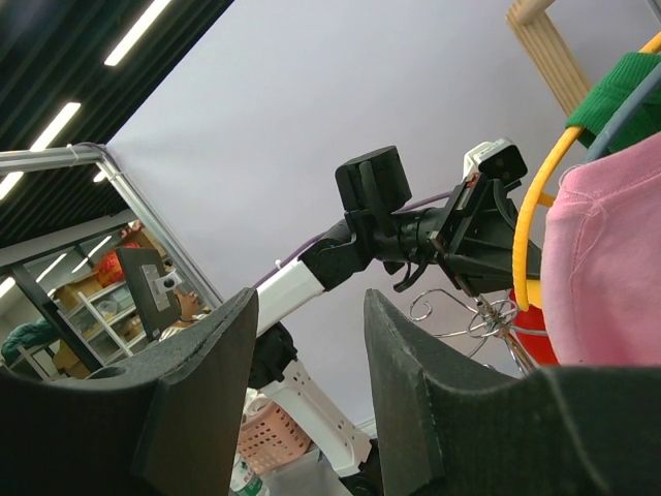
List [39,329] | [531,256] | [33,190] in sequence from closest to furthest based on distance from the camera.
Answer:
[531,256], [33,190], [39,329]

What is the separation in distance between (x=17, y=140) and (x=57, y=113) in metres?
0.324

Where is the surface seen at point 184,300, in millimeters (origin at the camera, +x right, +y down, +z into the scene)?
(-364, 139, 1019)

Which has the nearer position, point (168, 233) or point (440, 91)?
point (440, 91)

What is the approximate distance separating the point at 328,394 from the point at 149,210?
63.2 centimetres

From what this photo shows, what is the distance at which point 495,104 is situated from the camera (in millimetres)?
730

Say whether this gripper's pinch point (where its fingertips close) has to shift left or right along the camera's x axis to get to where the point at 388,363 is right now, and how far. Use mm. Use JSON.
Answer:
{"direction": "right", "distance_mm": 21}

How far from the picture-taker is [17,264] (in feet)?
13.284

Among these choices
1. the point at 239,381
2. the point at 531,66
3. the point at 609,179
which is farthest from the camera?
the point at 531,66

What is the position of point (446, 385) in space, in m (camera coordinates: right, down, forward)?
(0.018, 0.022, 0.062)

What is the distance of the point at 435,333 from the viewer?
89.0 centimetres

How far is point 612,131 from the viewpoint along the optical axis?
19.0cm

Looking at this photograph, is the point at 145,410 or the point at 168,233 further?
the point at 168,233

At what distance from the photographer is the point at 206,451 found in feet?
0.287

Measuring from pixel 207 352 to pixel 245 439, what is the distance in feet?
3.616

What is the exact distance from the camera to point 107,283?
13.758ft

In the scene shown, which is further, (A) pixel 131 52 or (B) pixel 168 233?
(A) pixel 131 52

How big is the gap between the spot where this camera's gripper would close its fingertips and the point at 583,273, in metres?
0.148

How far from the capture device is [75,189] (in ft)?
13.455

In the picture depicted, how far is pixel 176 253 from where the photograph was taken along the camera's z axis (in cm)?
97.6

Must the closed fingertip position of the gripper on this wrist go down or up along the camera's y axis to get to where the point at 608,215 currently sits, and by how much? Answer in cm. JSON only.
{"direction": "up", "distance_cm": 3.4}

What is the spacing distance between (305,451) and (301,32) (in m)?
1.002

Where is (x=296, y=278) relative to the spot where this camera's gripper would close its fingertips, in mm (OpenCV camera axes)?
(-32, 22, 351)

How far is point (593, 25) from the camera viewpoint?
66.1 cm

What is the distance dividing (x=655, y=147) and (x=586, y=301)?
8.0 centimetres

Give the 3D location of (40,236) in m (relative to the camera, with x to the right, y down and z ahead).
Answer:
(-3.114, -0.100, 4.317)

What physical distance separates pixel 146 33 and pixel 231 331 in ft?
10.728
